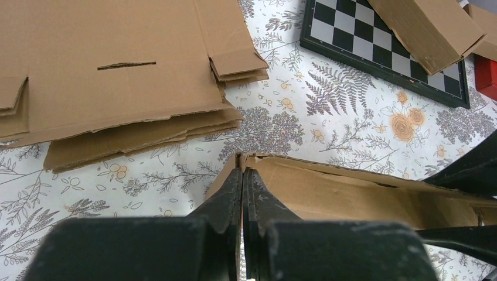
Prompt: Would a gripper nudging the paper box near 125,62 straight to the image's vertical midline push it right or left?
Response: right

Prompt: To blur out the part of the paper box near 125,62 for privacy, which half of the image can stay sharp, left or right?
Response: right

